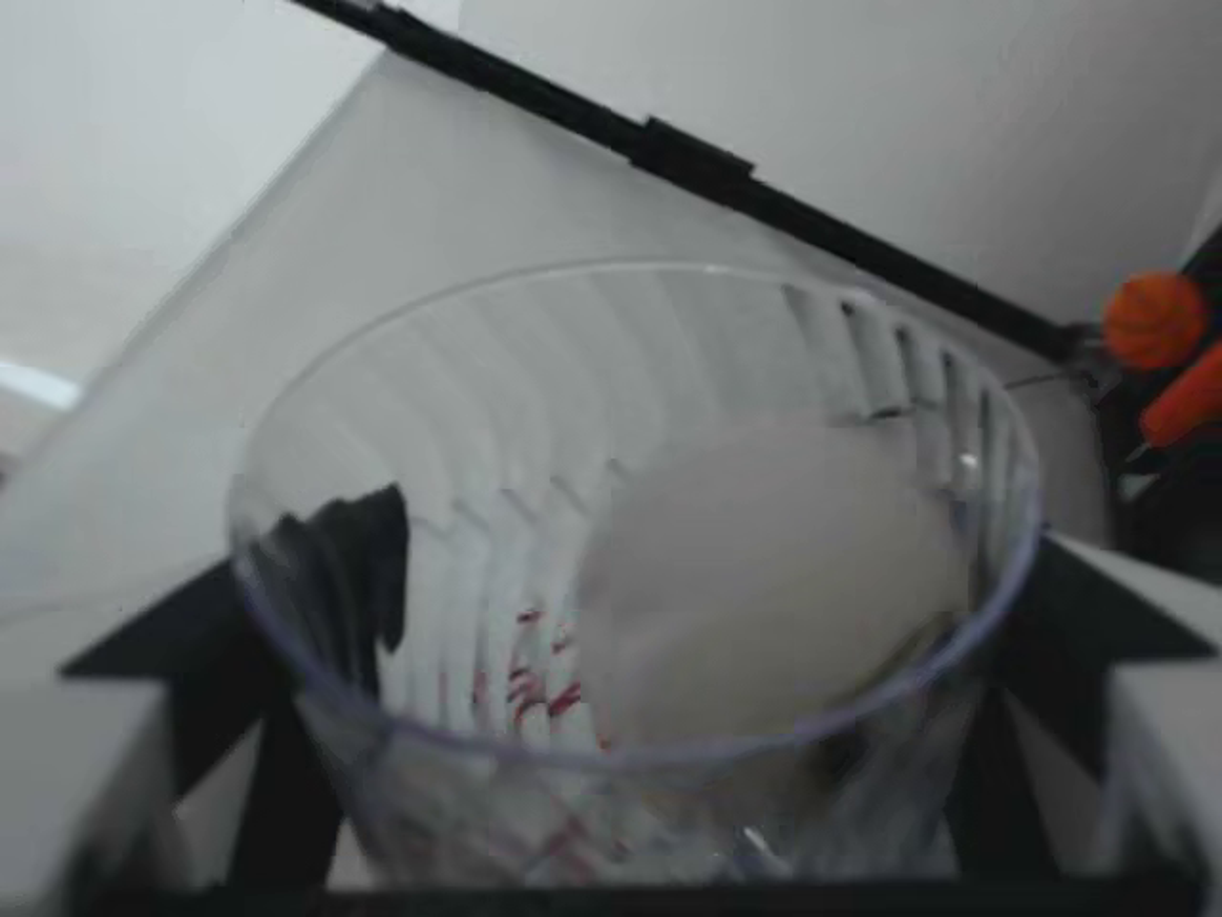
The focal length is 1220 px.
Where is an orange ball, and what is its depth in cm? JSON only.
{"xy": [1156, 319], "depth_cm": 80.2}
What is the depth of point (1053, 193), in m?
0.874
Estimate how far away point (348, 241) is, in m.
0.680
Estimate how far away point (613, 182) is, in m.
0.819
